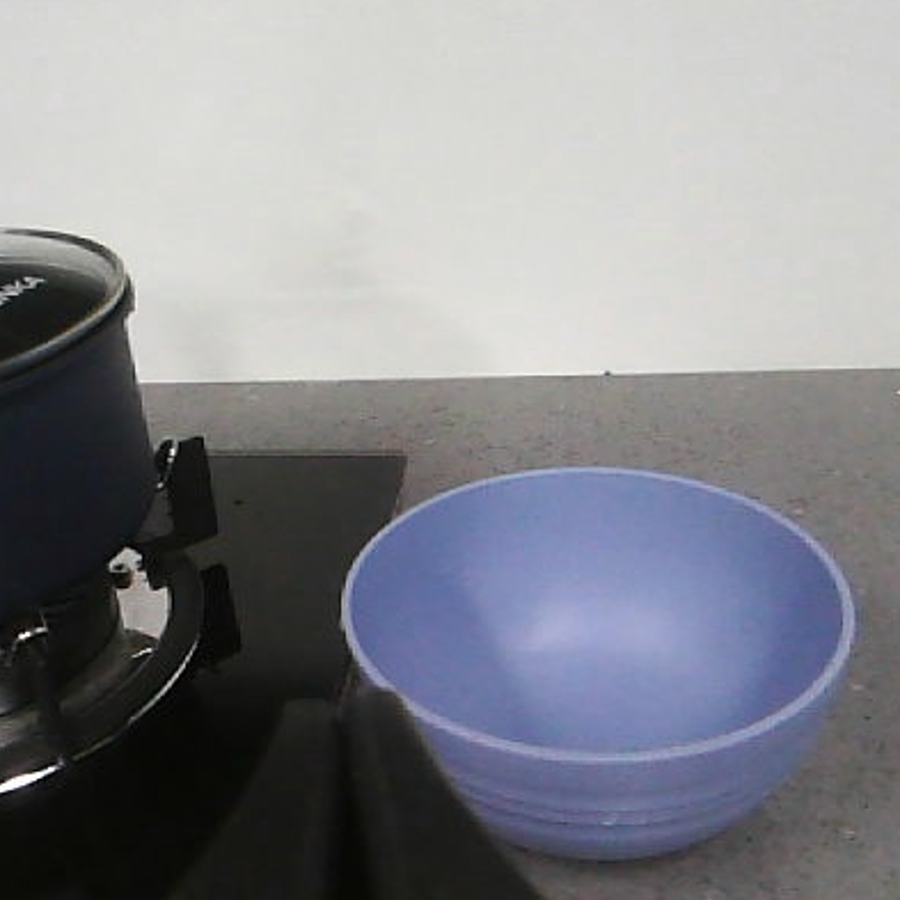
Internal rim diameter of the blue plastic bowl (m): 0.144 m
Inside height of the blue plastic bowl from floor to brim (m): 0.066 m
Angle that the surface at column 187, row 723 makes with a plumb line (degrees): 90 deg
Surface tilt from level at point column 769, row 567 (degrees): 78 deg
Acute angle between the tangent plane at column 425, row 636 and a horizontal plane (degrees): 58 deg
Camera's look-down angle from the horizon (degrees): 28 deg
